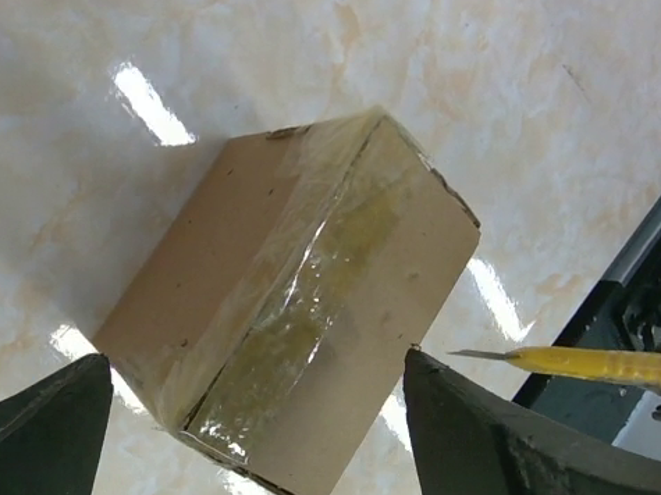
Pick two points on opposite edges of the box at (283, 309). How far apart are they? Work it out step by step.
Physical size ≈ 11.0 cm
Edge pixels: (190, 445), (406, 133)
Apparent size = √((406 − 190)² + (445 − 133)²) = 379 px
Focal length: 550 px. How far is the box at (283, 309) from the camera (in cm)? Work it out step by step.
Distance = focal length × physical size ÷ apparent size = 550 × 11.0 ÷ 379 = 16.0 cm
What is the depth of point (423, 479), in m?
0.129
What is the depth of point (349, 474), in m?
0.322
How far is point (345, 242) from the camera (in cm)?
15.8
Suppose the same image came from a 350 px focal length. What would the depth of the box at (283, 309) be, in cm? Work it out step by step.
Distance = focal length × physical size ÷ apparent size = 350 × 11.0 ÷ 379 = 10.2 cm
